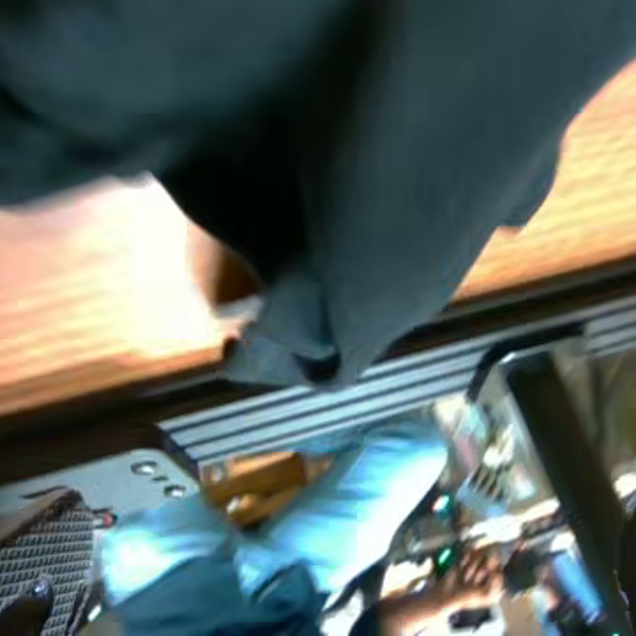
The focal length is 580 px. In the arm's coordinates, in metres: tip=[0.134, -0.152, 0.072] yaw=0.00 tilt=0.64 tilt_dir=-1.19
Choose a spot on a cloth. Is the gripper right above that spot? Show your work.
Cloth: at (343, 124)
Going straight down, the gripper lands at: (297, 299)
Error right in the image ≈ 0.012 m
Error up in the image ≈ 0.034 m
Image right, in the arm's axes = (cos(yaw), sin(yaw)) = (cos(0.00), sin(0.00)) = (1.000, 0.000)
Image up, in the arm's axes = (-sin(yaw), cos(yaw)) = (0.000, 1.000)
Move = error right × image right + error up × image up = 0.012 × (1.000, 0.000) + 0.034 × (0.000, 1.000) = (0.012, 0.034) m
Goal = tip + move = (0.134, -0.152) + (0.012, 0.034) = (0.146, -0.118) m
Distance to move = √(0.012² + 0.034²) = 0.036 m
Lined up (within 0.02 m)? 0.036 ≥ 0.02, so no
